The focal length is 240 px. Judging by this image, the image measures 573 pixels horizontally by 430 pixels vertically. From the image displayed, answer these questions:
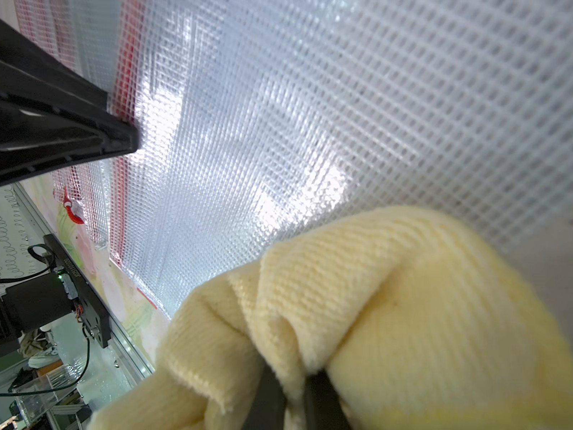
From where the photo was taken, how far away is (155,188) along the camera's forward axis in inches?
5.90

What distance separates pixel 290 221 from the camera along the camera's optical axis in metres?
0.099

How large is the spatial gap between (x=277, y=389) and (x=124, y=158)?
166mm

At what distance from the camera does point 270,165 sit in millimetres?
97

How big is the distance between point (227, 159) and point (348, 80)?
61 mm

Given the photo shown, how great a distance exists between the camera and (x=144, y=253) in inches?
7.40

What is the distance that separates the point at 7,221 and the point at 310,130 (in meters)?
0.742

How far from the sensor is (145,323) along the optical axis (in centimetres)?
24.0

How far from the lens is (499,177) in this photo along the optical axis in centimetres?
5.9

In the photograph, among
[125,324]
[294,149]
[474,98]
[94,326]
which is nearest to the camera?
[474,98]

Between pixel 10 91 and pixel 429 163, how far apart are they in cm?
14.8

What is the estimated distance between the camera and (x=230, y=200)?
0.115 m

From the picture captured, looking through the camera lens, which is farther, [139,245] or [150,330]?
[150,330]

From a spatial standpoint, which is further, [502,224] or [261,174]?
[261,174]

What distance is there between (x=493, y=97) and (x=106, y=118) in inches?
5.80

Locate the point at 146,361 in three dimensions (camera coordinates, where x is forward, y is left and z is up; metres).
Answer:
(0.272, 0.156, -0.153)

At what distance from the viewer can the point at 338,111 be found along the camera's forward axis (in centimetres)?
7.6

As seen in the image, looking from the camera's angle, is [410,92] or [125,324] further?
[125,324]

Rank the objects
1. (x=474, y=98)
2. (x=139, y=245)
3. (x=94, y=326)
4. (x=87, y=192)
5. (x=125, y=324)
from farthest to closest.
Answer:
(x=94, y=326), (x=125, y=324), (x=87, y=192), (x=139, y=245), (x=474, y=98)

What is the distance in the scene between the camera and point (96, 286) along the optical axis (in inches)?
12.31

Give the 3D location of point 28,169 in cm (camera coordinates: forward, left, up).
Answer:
(11.2, 11.9, 2.0)

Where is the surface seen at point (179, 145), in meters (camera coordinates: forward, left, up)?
(0.126, 0.056, 0.034)

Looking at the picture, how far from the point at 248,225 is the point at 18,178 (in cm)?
10.7
